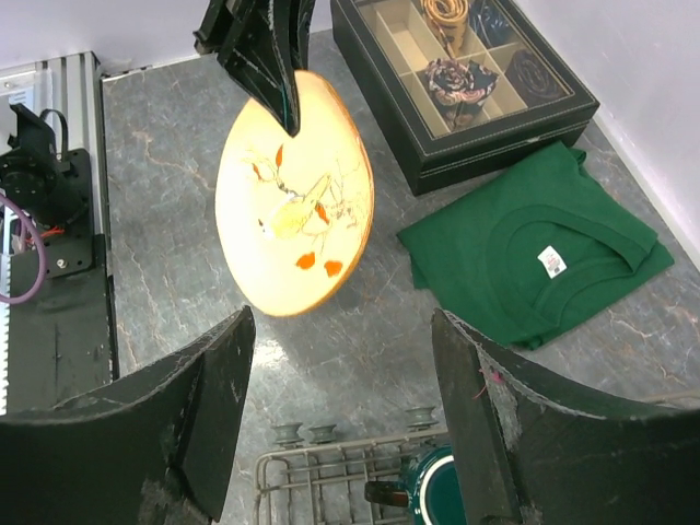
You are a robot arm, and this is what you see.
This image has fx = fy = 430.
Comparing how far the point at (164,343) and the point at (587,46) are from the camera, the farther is the point at (587,46).
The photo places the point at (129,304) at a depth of 0.519 metres.
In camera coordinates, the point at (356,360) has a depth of 0.484 metres.
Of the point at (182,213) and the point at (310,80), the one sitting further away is the point at (182,213).
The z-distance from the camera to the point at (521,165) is 0.558 metres.
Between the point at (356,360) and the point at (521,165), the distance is 0.331 metres.
